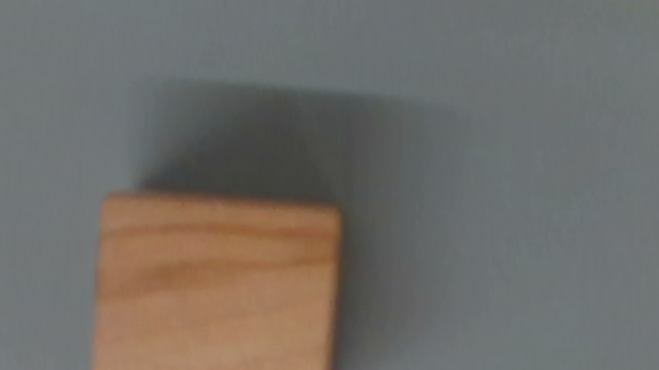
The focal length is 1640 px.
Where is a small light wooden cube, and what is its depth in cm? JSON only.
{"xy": [214, 284], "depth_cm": 30.4}
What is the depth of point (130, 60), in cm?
34.2
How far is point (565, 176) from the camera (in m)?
0.341
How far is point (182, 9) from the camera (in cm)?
34.1
